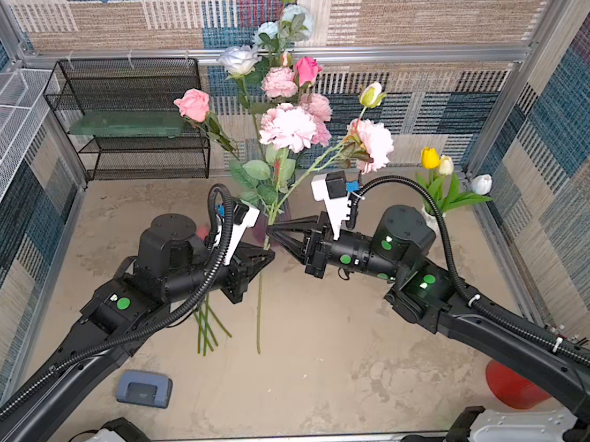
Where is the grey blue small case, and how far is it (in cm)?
(147, 388), 82.2 cm
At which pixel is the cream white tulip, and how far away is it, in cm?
(446, 166), 82.8 cm
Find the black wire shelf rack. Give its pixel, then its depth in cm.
(124, 114), 108.9 cm
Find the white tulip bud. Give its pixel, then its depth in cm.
(482, 183), 78.3 cm
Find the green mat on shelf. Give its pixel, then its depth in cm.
(101, 122), 99.5 cm
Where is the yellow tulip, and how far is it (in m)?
(430, 159), 0.833 m
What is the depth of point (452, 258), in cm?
56.1
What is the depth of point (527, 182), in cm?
101.9
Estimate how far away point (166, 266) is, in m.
0.507
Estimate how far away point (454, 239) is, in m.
1.074
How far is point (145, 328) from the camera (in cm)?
48.4
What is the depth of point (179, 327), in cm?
93.6
